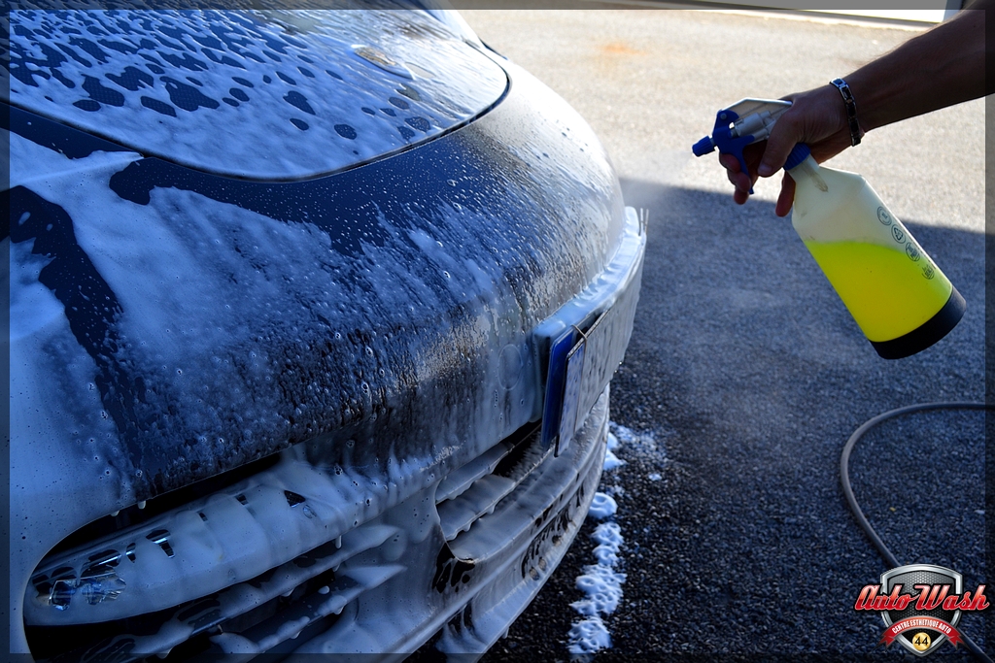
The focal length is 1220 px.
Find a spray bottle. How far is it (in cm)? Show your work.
Location: (852, 241)
Endpoints: (733, 106), (940, 338)
Apparent span = √((940 − 733)² + (338 − 106)²) = 311 px
Actual span ≈ 28.0 cm
Distance = focal length × actual span ÷ apparent span = 1220 × 28.0 ÷ 311 = 109.8 cm
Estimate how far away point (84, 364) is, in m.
0.737
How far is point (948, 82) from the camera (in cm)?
111.1
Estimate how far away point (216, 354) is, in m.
0.770
